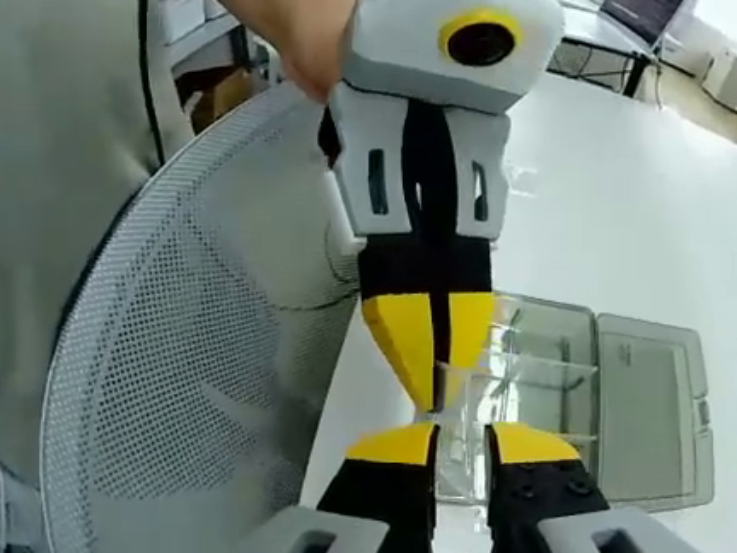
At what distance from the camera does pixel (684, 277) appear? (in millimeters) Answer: Depth: 304 mm.
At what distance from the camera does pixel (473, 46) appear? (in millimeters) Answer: Depth: 97 mm.
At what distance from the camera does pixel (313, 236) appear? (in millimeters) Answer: Depth: 325 mm.
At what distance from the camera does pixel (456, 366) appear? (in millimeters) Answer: Depth: 129 mm.
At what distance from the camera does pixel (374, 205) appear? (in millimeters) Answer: Depth: 130 mm.
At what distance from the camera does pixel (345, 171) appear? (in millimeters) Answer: Depth: 127 mm.
